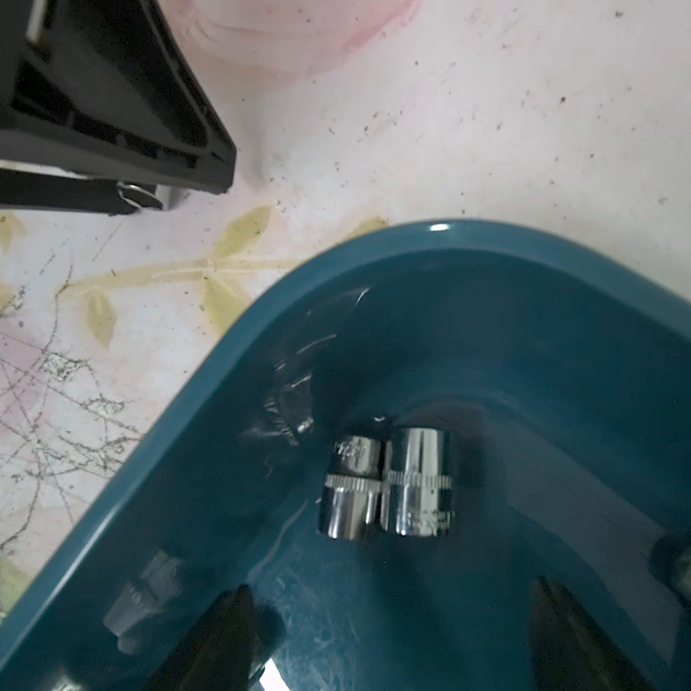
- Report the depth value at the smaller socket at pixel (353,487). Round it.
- 0.12m.
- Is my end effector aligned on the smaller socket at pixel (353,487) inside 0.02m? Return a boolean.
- True
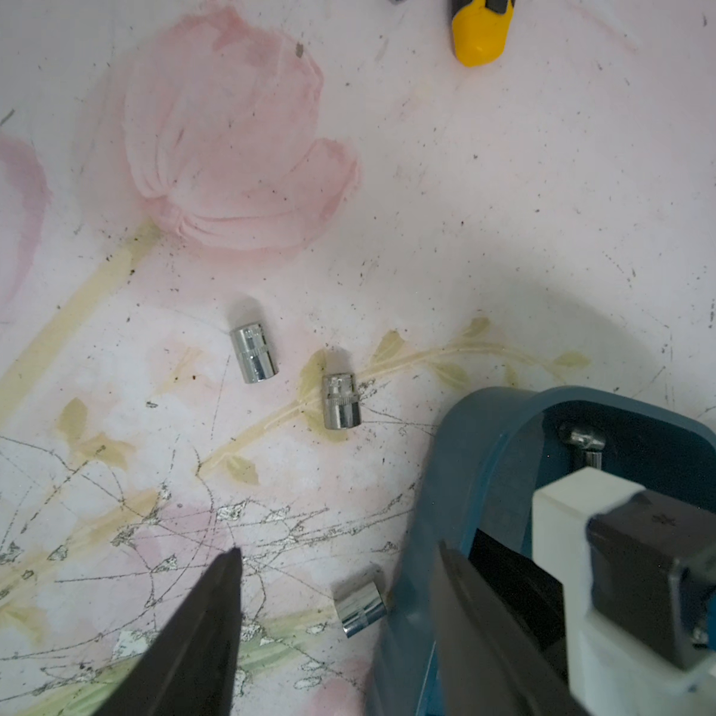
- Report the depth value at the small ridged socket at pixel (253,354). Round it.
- 0.19m.
